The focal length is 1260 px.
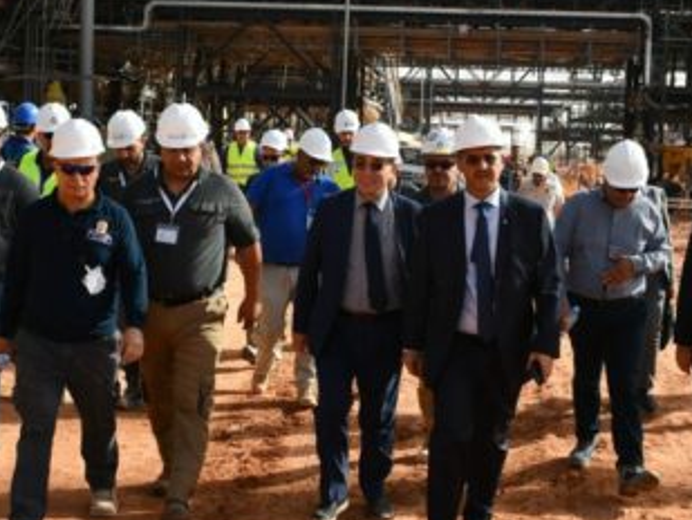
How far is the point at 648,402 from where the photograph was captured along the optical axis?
831 cm

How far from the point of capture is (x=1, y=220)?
21.1ft

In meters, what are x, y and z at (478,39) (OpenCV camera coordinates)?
(3.45, -5.77, 32.59)

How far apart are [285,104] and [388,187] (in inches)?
1063

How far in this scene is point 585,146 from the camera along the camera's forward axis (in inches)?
2296

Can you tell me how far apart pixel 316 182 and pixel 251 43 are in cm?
2696

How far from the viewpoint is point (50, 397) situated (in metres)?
5.45

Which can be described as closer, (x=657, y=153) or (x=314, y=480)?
(x=314, y=480)

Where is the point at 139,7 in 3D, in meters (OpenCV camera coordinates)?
(-5.39, -6.60, 32.69)

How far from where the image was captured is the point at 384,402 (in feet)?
19.2

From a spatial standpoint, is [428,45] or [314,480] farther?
[428,45]

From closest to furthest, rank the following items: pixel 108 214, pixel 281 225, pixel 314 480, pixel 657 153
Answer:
pixel 108 214, pixel 314 480, pixel 281 225, pixel 657 153

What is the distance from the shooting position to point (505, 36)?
32.4m

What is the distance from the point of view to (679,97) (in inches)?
1263

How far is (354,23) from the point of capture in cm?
3150

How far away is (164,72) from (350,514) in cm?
3228

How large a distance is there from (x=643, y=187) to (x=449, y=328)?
7.47ft

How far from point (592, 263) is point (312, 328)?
5.91ft

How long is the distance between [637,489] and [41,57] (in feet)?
94.2

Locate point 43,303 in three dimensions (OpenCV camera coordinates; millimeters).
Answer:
(-1310, 186, 5467)

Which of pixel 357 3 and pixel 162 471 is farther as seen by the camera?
pixel 357 3

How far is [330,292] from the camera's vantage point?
575 centimetres

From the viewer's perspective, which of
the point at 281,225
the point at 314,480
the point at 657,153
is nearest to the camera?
the point at 314,480
